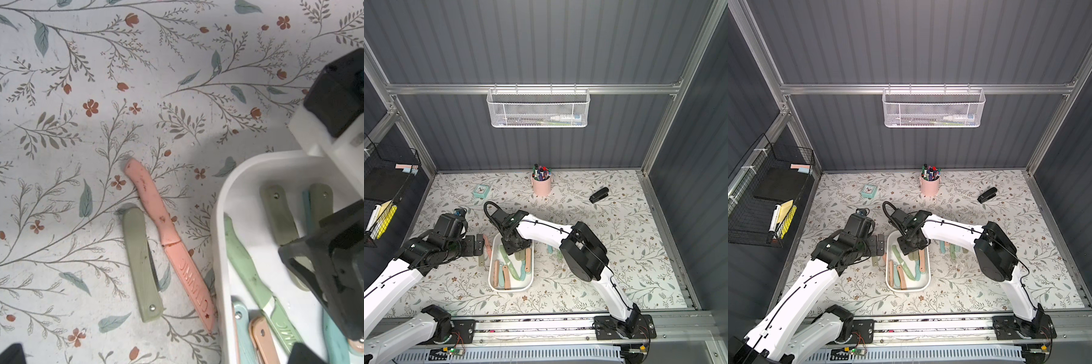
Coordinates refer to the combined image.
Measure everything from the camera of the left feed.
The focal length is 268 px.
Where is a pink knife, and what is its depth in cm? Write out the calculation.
Location: (162, 231)
Edges: (129, 159), (214, 325)
Size in the image = √((214 - 129)² + (325 - 159)²) = 186 px
Physical size ≈ 16.8 cm
Distance = focal length × physical size / size in the image = 268 × 16.8 / 186 = 24.2 cm
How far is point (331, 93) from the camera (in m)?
0.143
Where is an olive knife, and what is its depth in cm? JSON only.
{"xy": [140, 264], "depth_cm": 24.7}
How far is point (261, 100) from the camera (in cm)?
28.9
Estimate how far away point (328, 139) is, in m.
0.150
